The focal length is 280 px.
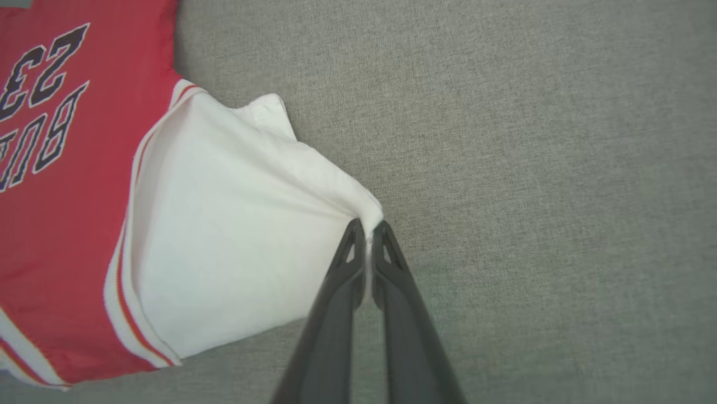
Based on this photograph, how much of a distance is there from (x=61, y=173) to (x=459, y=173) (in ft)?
0.786

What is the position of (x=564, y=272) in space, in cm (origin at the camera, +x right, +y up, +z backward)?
(10.1, -3.5, -13.1)

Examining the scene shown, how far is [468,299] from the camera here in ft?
0.442

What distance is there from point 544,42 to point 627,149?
2.89 inches

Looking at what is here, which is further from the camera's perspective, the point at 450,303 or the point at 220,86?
the point at 220,86

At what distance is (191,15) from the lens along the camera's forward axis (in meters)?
0.194

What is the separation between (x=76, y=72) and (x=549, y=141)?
0.995 feet

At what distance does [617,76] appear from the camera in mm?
144

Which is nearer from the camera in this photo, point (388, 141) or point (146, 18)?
point (388, 141)

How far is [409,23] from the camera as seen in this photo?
0.540ft

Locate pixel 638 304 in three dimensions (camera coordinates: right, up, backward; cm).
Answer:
(13.5, -5.0, -12.5)

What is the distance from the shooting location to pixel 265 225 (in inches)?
5.18

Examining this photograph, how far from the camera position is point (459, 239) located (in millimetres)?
139

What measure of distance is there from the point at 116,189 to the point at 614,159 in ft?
0.879

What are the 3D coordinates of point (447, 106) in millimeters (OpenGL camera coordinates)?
(50, 51, -151)

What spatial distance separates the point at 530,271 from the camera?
0.435 ft

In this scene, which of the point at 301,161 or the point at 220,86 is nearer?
the point at 301,161

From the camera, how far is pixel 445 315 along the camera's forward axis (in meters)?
0.135

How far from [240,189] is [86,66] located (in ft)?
0.527

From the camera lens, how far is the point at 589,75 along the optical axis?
0.145m

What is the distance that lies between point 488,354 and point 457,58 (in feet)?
0.518
